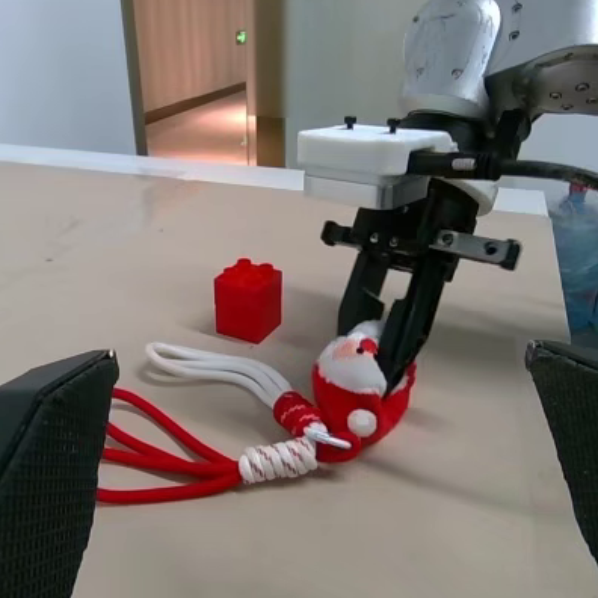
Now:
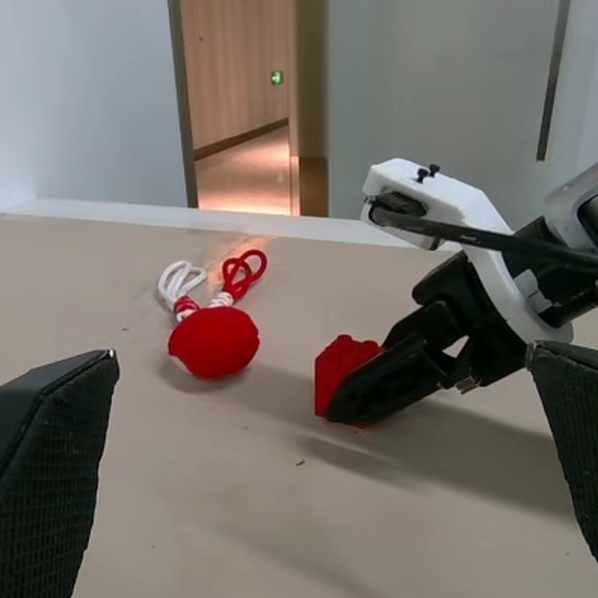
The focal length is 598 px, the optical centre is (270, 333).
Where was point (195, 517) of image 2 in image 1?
hidden
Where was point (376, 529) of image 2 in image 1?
[254, 426]
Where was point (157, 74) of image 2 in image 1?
[105, 21]
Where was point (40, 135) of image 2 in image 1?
out of view
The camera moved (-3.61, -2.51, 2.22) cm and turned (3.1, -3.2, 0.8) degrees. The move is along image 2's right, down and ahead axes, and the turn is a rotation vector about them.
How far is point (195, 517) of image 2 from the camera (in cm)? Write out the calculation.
In image 1: hidden, so can't triangulate
Depth by eye ≈ 25.8 cm
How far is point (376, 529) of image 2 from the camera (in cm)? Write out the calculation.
In image 1: (254, 426)
Lens distortion: small
Without the rotation = (254, 426) rotated by (-3.1, 3.2, -0.8) degrees = (289, 459)
Disparity in x = 289 − 376 = -87 px
Pixels from centre = 289 − 270 = 19 px
Depth = (focal length × move right − pixels from centre × move ahead) / disparity = (598 × (-3.61) − 19 × 2.22) / (-87) = (-2158.78 − 42.18) / (-87) = -2200.96 / (-87) = 25.3 cm
